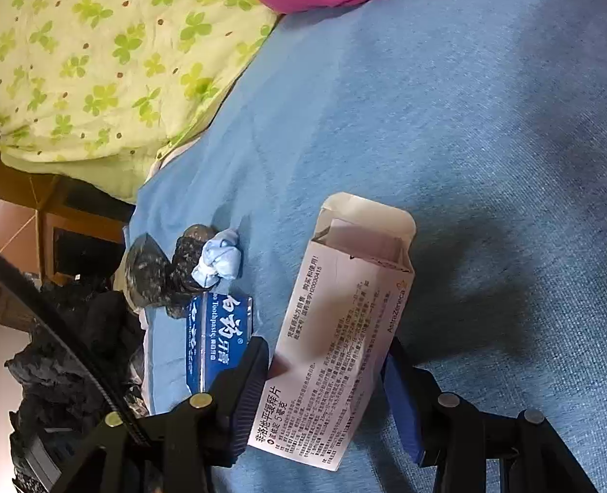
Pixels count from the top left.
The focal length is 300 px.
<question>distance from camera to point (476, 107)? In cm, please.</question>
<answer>12.1 centimeters, roughly.</answer>
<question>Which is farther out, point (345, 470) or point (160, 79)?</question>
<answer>Point (160, 79) is further.</answer>
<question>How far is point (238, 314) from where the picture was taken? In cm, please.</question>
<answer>Estimated at 22.3 centimeters.</answer>
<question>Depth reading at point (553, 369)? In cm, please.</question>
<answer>Point (553, 369) sits about 7.1 centimeters away.</answer>
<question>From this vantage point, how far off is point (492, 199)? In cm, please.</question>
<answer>Close to 10.7 centimeters.</answer>
